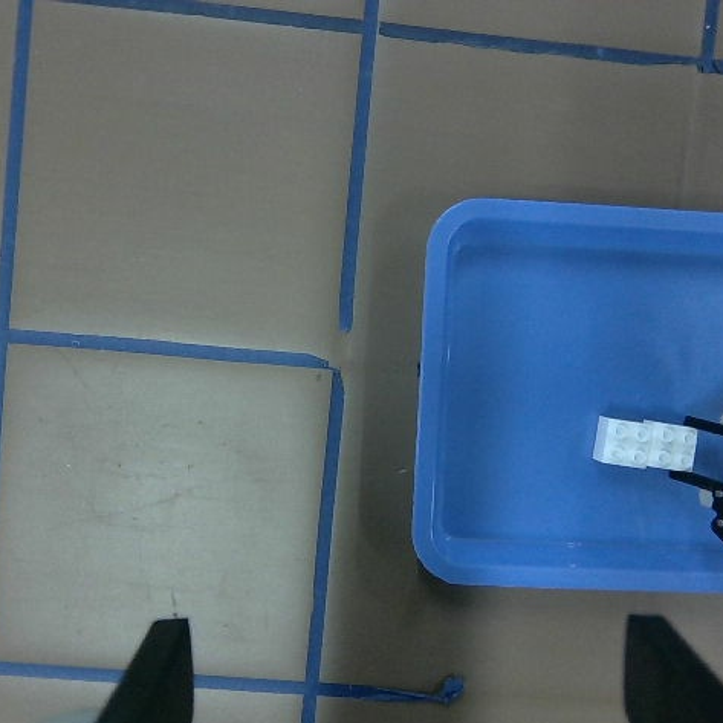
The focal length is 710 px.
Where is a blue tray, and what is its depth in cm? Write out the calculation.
Pixel: (572, 314)
Edges: (617, 588), (637, 208)
Size in the image = √((637 − 617)² + (588 − 208)²) = 381 px
Real size ≈ 26.6 cm
Depth = focal length × real size ÷ size in the image = 710 × 26.6 ÷ 381 = 49.6 cm
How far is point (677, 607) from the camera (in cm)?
52.8
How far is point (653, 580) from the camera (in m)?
0.50
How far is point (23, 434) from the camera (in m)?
0.50
